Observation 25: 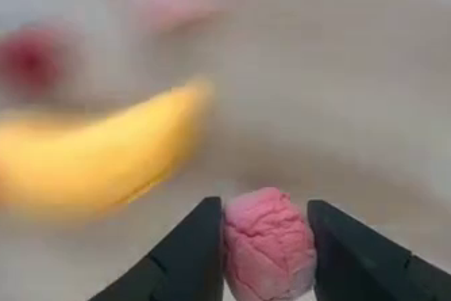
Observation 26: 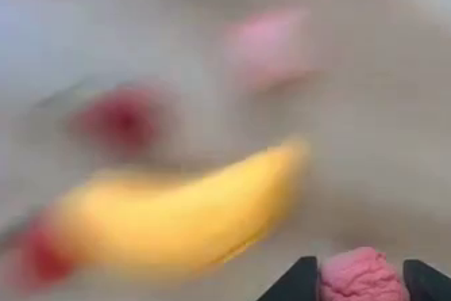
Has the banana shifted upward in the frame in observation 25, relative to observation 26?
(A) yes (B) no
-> (A) yes
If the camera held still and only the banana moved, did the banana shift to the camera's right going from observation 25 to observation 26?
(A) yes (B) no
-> (A) yes
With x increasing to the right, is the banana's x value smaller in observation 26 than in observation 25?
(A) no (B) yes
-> (A) no
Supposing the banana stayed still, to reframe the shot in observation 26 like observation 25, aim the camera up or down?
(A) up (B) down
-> (B) down
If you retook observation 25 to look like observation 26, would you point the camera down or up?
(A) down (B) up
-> (B) up
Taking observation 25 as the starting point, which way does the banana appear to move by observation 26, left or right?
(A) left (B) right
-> (B) right
